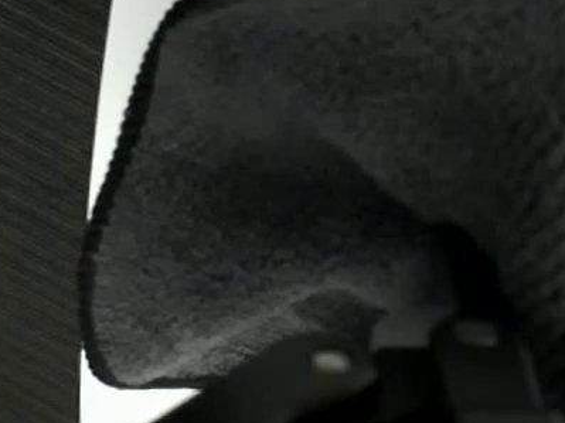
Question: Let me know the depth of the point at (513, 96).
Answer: 137 millimeters

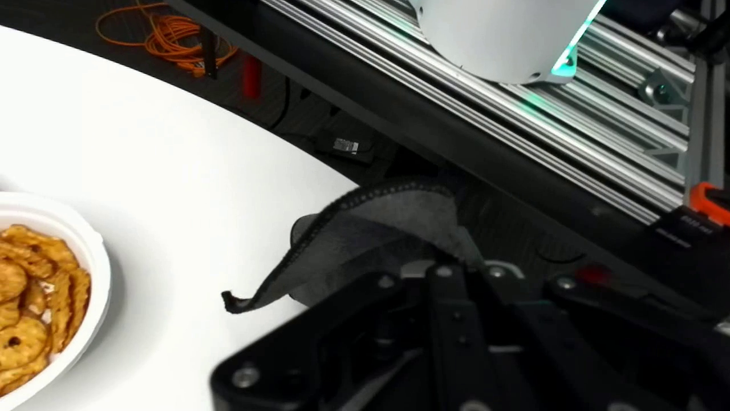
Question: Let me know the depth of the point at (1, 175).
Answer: 367 millimeters

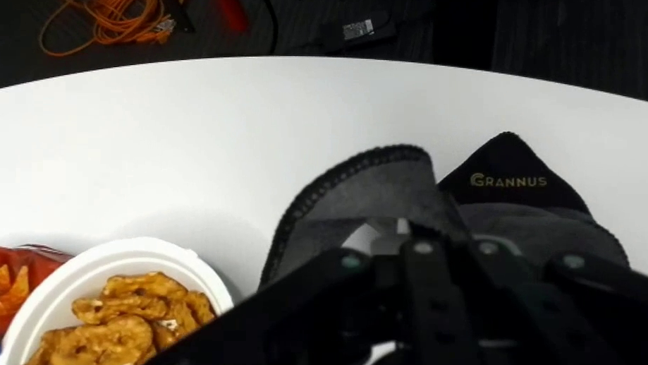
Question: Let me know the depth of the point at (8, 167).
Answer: 461 millimeters

